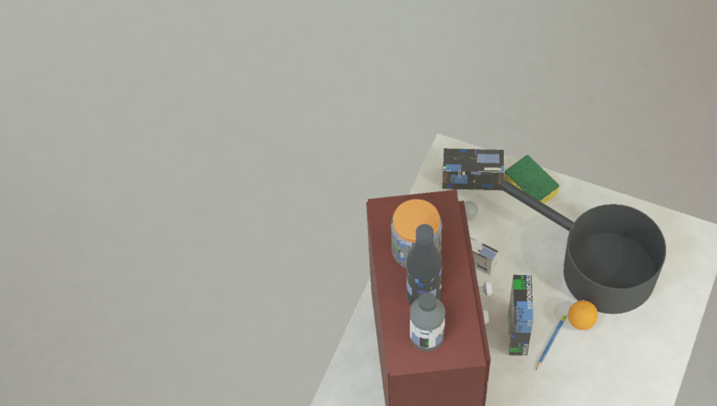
How far would I have to move to get from the ball at pixel (471,210) to the jar at pixel (408,224) in a straight line, in cm? Tell me briefly. -> Around 54 cm, point to point.
How far away from the viewer does the box at pixel (473,169) sit, in cm? Tell me briefly. -> Somewhere near 292 cm.
Tell me the distance from the viewpoint to the jar at pixel (408,224). Use cm. Tell me briefly. -> About 239 cm from the camera.
For this image, determine the depth of the ball at pixel (471,210). Use cm. Tell me briefly. -> I'd estimate 291 cm.
From the camera, how far is the spot at pixel (464,179), in cm? Tell me briefly. -> 294 cm or so.
How far away from the viewer does the spot at pixel (653,200) sit, in cm? Tell me briefly. -> Around 378 cm.
How far back from the lens is the spot at pixel (426,134), in cm? Tell me briefly. -> Its depth is about 391 cm.
how far away is the spot at pixel (603,404) from the camera in this shot
Use cm. Tell me briefly. -> I'd estimate 271 cm.
